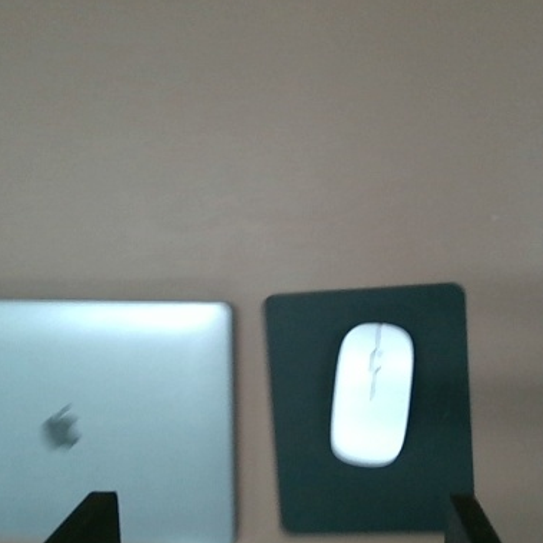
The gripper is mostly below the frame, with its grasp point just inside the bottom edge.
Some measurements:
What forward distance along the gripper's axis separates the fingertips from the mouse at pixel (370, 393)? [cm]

27.0

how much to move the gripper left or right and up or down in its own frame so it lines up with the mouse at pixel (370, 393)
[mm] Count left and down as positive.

-52, 25

